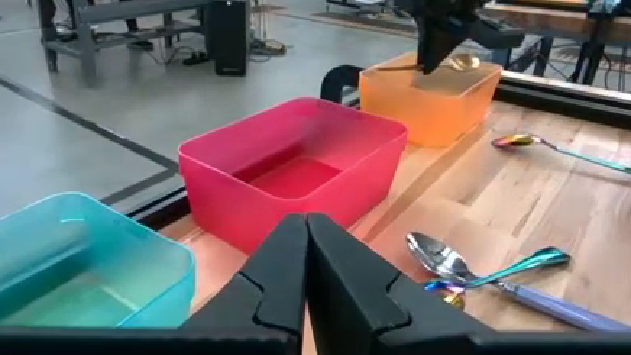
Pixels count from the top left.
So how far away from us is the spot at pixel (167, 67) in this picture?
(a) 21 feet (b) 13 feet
b

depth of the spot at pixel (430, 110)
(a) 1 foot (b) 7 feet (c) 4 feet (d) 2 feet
d

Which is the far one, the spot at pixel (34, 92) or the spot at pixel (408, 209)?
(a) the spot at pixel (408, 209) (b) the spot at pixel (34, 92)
b

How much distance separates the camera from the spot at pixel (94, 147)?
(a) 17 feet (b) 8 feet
b

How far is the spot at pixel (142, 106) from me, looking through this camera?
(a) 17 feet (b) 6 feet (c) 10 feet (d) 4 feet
c

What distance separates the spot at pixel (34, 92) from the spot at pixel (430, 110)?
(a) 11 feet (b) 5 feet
a

